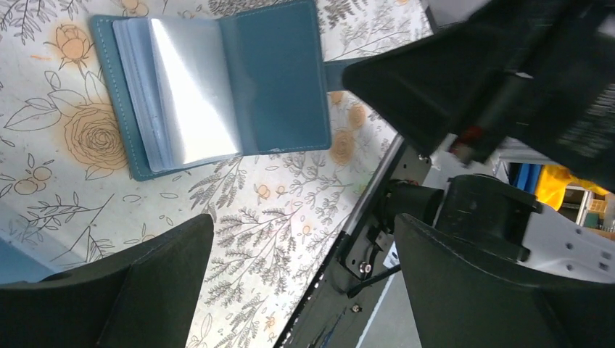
In image terms, the vertical direction the blue card holder at x=283, y=79 must move to reach the floral cloth at x=278, y=199 is down.
Direction to move the gripper sideways, away from the blue card holder at x=283, y=79: right.
to line up with the gripper, the floral cloth at x=278, y=199 should go in the frame to the right.
